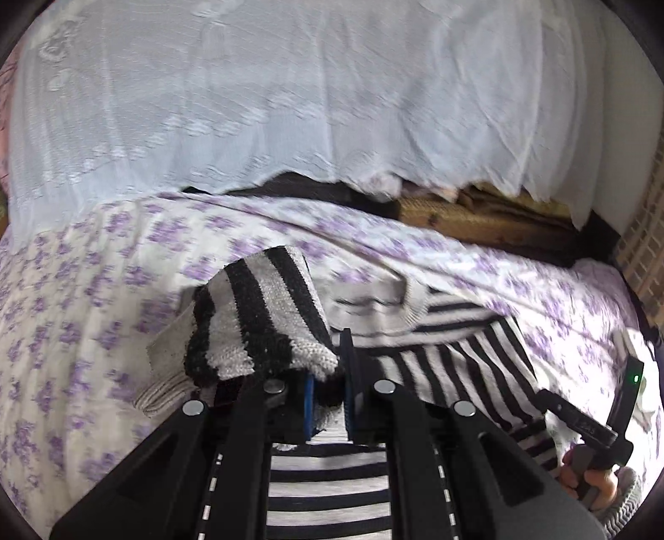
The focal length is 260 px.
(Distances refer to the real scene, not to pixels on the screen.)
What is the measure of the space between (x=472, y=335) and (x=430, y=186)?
0.36 metres

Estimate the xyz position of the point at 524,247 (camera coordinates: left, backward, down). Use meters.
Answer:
(-0.558, -0.597, -0.069)

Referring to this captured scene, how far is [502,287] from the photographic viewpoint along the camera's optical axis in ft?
1.13

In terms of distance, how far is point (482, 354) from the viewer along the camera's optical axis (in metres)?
0.27

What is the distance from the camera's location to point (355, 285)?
34.6 cm

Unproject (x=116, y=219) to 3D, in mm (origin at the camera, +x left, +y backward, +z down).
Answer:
(429, -377, -104)

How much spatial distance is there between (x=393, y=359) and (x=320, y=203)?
12.80 inches

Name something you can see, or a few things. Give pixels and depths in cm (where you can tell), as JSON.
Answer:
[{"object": "white lace cloth", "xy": [246, 101]}, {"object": "bed sheet", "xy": [79, 291]}, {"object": "striped knit garment", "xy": [264, 317]}, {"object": "plain grey ribbed cuff", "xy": [162, 393], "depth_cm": 11.5}]

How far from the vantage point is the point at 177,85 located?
0.35 m

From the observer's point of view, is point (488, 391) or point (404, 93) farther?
point (404, 93)

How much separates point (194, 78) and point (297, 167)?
11.71 inches

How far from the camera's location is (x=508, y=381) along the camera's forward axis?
23.3 cm

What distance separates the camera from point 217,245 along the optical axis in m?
0.35

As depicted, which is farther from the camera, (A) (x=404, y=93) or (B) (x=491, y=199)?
(B) (x=491, y=199)

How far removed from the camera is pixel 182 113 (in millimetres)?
388

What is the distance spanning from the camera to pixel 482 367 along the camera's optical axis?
25.2 cm

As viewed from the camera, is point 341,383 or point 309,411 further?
point 341,383

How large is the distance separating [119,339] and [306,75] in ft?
1.72
